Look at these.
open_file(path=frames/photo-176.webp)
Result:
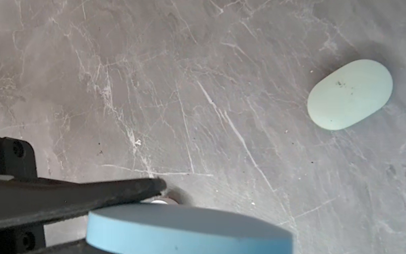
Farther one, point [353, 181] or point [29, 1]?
point [29, 1]
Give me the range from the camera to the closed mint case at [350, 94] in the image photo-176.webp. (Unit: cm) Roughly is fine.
29 cm
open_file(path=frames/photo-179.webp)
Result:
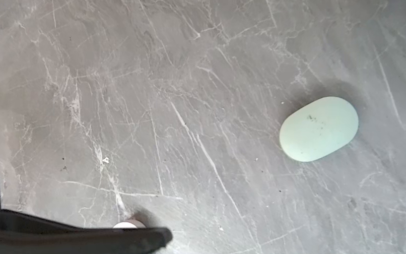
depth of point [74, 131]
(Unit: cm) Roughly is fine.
36 cm
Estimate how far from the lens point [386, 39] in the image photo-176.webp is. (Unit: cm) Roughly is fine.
31 cm
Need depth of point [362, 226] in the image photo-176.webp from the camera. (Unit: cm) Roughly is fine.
31 cm
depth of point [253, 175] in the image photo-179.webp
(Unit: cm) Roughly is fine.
33 cm
